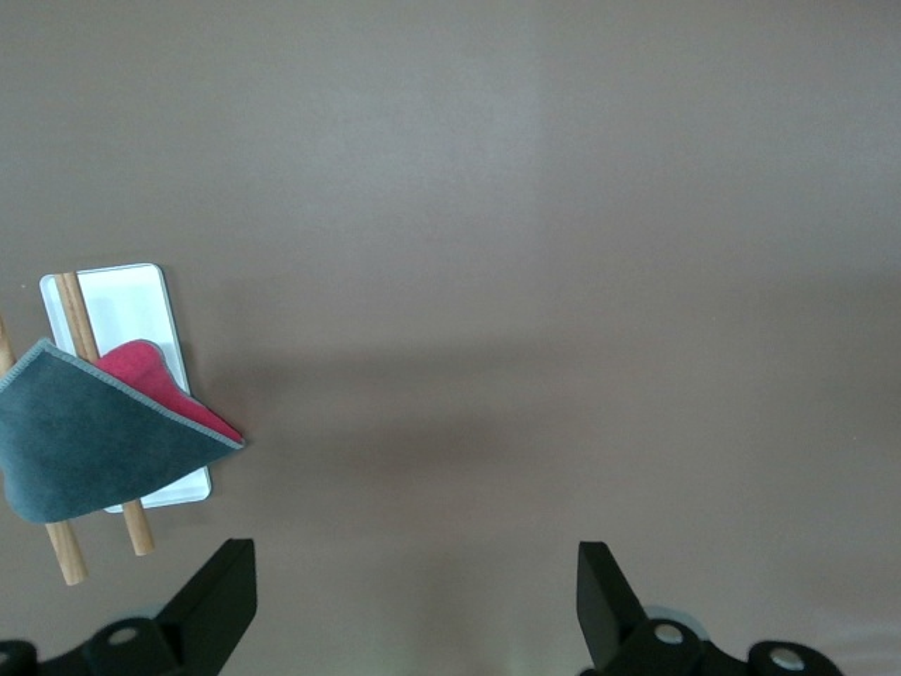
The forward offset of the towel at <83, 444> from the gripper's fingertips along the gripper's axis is 24.5cm.
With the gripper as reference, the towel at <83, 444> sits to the left.
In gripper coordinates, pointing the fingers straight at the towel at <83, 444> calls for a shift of 27.3cm to the left and 3.6cm down.
